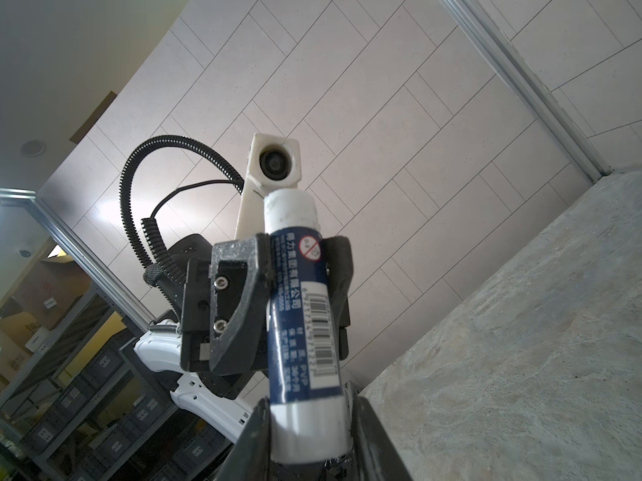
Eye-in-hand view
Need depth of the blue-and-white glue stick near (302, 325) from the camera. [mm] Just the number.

89

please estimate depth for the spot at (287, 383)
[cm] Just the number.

8.3

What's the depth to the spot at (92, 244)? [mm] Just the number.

735

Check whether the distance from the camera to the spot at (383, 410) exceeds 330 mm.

Yes

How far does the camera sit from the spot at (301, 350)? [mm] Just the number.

86

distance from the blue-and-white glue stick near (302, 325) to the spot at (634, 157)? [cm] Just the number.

79.8

